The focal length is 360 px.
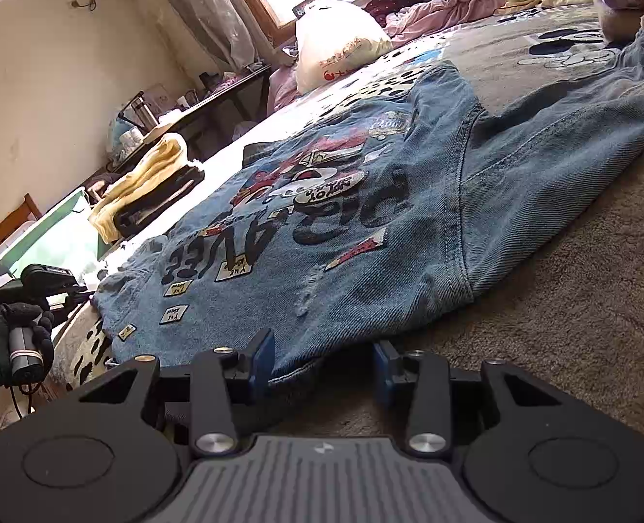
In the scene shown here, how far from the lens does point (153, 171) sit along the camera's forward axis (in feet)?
2.174

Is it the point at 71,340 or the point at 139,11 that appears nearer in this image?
the point at 71,340

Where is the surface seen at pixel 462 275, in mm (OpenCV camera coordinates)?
(55, 5, 134)

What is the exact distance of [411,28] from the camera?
109.0 cm

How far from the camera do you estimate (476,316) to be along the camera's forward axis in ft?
0.410

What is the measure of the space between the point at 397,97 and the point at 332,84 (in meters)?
0.711

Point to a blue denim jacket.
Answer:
(374,215)

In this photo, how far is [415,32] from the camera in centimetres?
107.5

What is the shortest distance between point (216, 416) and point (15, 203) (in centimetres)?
191.0

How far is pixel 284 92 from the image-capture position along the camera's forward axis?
1.355 m

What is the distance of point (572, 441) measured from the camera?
0.048 metres

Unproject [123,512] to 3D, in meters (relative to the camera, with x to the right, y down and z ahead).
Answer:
(-0.028, 0.036, 0.036)

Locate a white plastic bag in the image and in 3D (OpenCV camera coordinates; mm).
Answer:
(340, 41), at (63, -743, 1059)

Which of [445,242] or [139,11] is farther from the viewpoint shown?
[139,11]

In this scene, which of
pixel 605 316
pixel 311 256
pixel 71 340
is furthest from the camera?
pixel 71 340

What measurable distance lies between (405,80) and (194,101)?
1.798 metres

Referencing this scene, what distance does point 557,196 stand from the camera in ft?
0.433

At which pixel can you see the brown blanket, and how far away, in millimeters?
(569, 313), 102 millimeters

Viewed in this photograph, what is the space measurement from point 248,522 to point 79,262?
1426 millimetres

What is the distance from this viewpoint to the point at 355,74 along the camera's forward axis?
97.5cm
